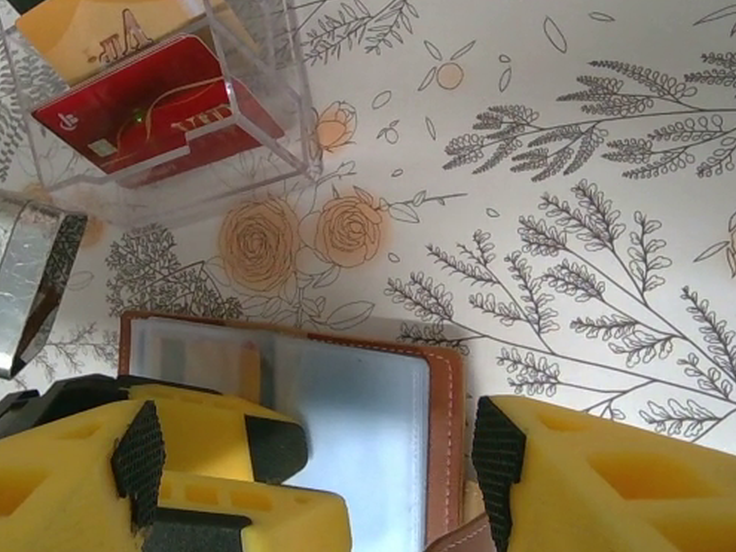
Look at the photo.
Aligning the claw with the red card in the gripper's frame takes 69 mm to the left and 8 mm up.
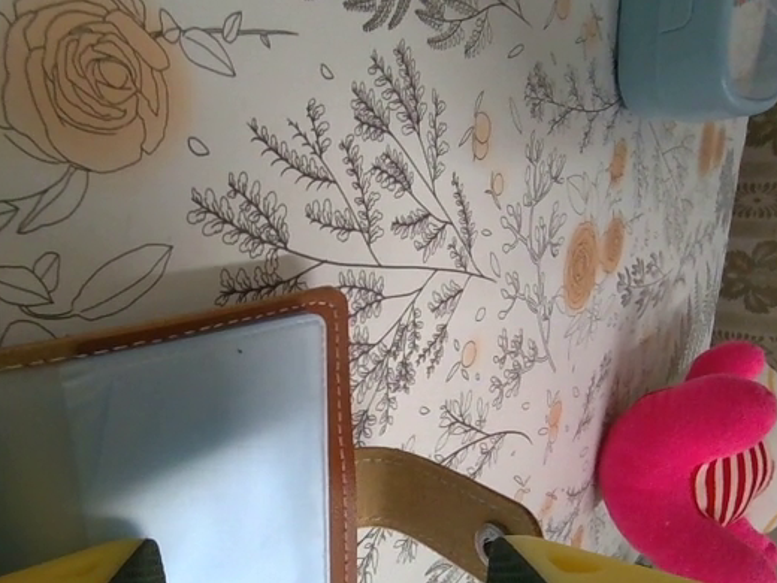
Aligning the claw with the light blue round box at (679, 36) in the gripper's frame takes 135 mm to the right and 84 mm up.
